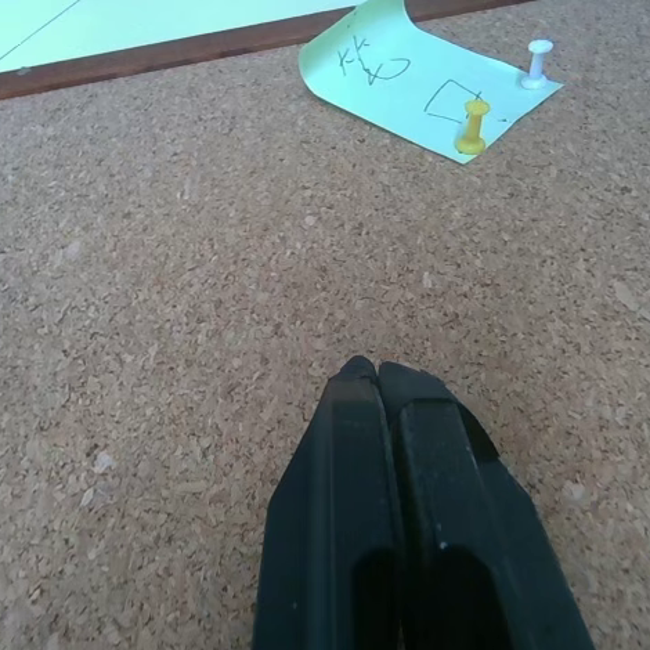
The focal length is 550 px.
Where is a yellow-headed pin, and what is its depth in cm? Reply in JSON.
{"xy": [473, 125], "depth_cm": 14.7}
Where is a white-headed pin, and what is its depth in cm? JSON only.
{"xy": [538, 60], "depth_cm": 15.9}
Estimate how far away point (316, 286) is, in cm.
12.6
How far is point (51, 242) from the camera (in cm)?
14.8
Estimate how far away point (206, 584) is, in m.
0.09
